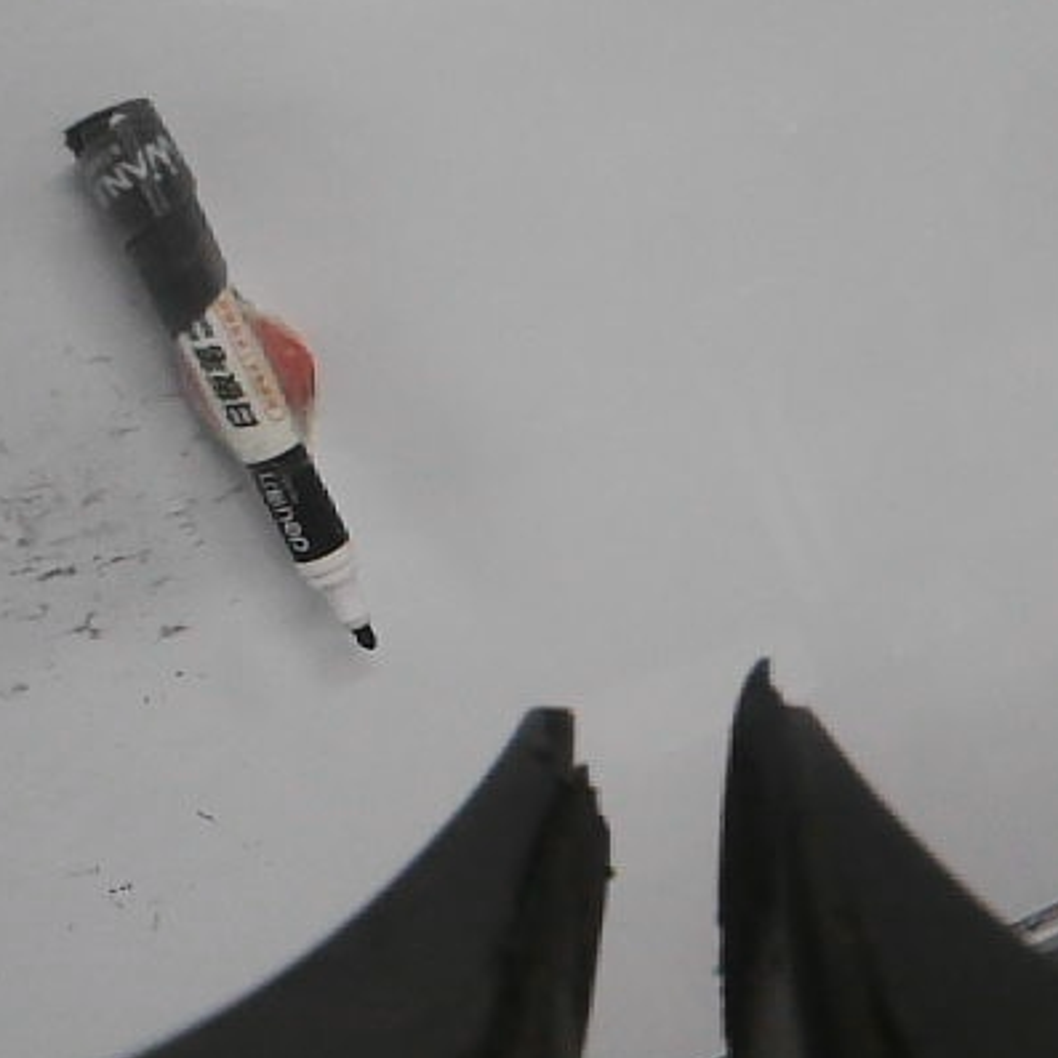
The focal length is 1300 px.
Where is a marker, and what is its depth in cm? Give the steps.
Position in the image: (131, 166)
Edge pixels: (106, 108), (370, 650)
Size in the image = sqrt((370 - 106)^2 + (650 - 108)^2) = 603 px
Physical size: about 14.1 cm
Distance = focal length * physical size / size in the image = 1300 * 14.1 / 603 = 30.4 cm
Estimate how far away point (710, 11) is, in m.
0.329
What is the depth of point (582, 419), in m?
0.355
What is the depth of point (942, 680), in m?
0.416
